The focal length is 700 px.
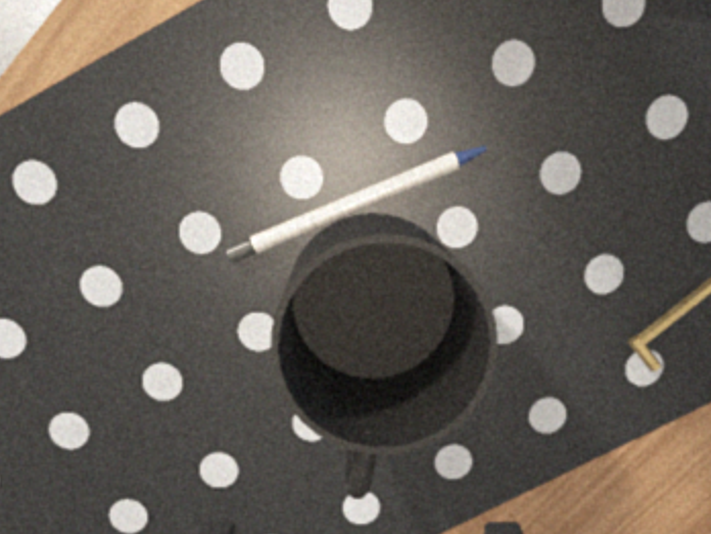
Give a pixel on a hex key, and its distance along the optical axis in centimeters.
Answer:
(667, 322), 35.0 centimeters

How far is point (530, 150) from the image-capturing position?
34.1 centimetres

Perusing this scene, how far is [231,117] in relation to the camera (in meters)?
0.336

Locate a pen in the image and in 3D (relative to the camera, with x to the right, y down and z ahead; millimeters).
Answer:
[352,203], at (-1, -29, 334)

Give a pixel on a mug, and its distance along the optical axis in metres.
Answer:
(381, 340), 0.350 metres

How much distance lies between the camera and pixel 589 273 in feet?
1.151

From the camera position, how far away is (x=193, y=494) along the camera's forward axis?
1.196ft
